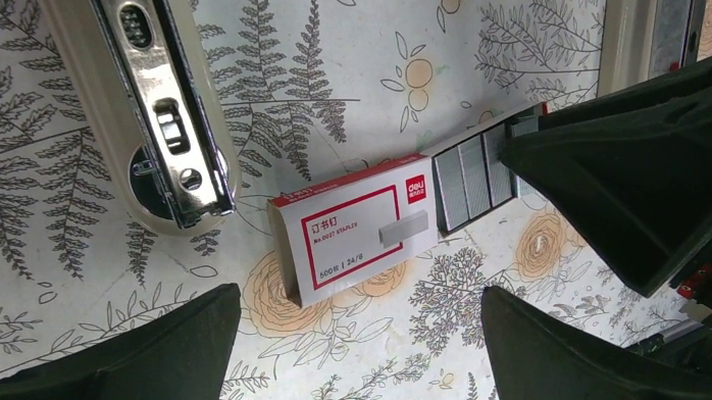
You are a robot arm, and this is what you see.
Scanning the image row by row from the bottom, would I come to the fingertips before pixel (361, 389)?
No

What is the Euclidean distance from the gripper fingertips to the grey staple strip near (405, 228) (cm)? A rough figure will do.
About 4cm

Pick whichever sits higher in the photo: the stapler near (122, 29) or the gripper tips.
The stapler near (122, 29)

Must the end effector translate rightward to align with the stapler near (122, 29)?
No

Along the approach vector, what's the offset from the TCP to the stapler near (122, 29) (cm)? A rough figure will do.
About 2cm

